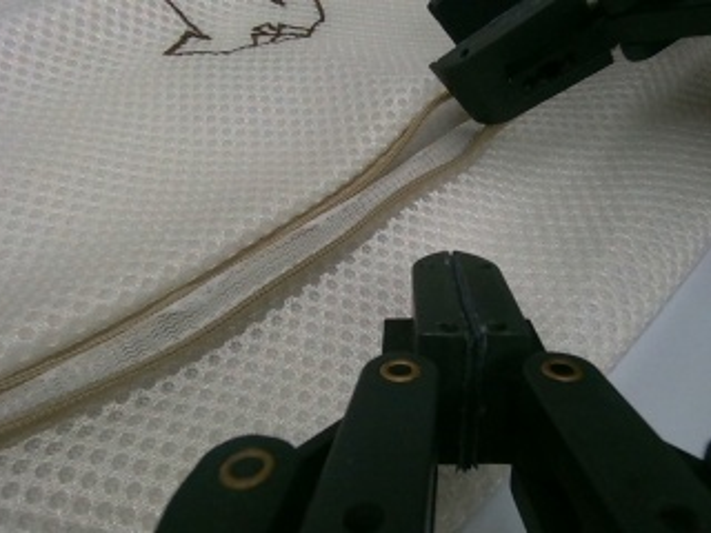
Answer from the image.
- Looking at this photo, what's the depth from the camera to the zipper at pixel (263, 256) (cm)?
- roughly 11.9 centimetres
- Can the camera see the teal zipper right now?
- no
